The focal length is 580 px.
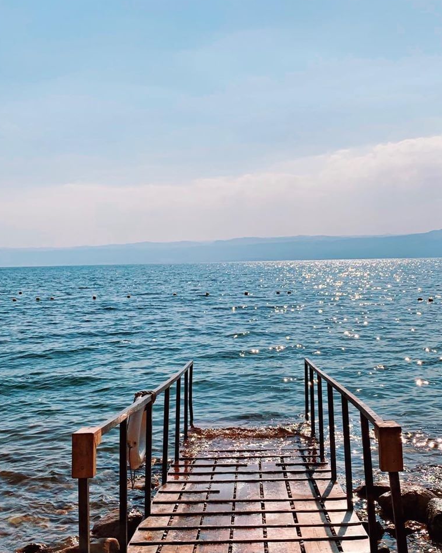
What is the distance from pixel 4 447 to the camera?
11625 mm

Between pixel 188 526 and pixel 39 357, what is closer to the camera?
pixel 188 526

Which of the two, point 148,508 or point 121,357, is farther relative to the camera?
point 121,357

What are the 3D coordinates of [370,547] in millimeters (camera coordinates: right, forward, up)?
(1219, 4690, -2199)

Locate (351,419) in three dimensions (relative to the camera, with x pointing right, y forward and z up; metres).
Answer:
(3.04, 13.40, -3.34)

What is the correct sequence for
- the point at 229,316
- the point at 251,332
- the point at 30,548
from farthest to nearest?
the point at 229,316
the point at 251,332
the point at 30,548

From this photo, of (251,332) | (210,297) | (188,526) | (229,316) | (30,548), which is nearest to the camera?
(188,526)

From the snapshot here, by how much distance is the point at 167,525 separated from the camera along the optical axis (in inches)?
215

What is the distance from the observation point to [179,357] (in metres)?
22.8

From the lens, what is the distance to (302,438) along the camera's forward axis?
10.4 metres

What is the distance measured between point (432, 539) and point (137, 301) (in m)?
48.0

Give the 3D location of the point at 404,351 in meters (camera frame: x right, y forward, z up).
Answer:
(7.39, 23.07, -3.03)

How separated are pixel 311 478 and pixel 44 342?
22810mm

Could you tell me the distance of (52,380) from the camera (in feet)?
61.2

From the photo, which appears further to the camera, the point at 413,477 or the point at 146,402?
the point at 413,477

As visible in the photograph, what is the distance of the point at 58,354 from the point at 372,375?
41.7 feet

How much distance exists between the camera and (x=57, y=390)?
56.5 feet

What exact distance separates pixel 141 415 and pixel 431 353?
62.2 feet

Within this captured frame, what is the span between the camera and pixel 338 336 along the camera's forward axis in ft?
92.4

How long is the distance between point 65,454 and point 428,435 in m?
7.18

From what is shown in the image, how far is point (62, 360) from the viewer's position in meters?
22.6

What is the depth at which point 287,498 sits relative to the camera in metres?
6.05

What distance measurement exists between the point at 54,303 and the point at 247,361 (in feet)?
119
